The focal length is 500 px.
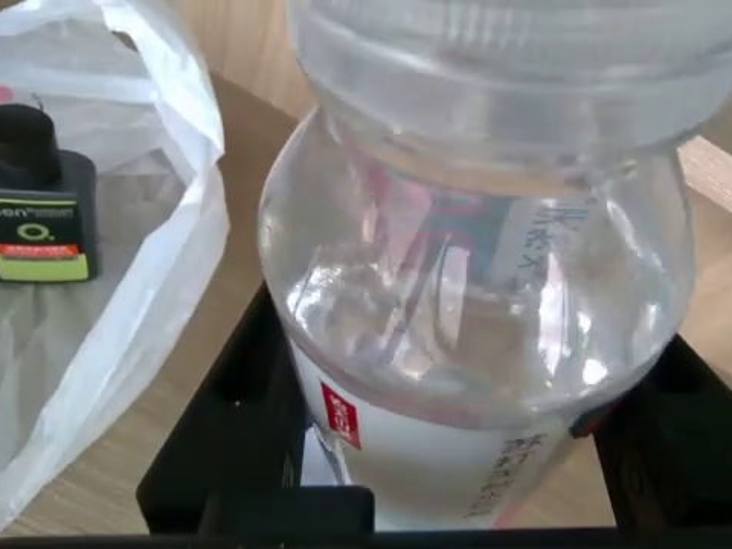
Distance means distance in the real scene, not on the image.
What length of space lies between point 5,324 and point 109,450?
10.9 cm

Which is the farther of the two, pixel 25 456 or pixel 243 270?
pixel 243 270

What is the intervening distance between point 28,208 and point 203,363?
144mm

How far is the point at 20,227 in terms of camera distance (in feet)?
1.01

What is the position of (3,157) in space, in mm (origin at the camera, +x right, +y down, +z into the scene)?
(-192, -62, 272)

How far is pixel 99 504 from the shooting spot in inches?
11.50

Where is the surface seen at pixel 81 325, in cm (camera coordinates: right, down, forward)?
(-19.2, 3.5, 34.6)

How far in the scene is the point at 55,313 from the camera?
1.148 ft

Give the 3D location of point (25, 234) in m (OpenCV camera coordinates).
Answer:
(-0.208, -0.025, 0.312)

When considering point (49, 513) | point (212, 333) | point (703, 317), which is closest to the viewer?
point (49, 513)

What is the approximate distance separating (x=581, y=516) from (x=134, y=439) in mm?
353

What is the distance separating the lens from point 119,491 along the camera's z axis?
29.8 cm

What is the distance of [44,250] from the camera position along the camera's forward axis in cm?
33.0

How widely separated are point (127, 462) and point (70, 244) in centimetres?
14.3

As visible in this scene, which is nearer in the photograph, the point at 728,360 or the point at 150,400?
the point at 150,400

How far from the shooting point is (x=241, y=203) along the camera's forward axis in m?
0.43

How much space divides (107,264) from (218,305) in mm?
85

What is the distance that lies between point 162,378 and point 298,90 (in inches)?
10.72

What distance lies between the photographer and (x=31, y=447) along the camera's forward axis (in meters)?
0.29

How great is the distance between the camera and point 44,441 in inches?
11.66

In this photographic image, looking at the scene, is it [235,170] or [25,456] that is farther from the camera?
[235,170]

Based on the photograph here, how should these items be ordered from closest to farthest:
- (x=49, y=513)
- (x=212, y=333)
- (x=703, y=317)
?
(x=49, y=513) < (x=212, y=333) < (x=703, y=317)

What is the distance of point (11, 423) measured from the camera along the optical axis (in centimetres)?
30.3
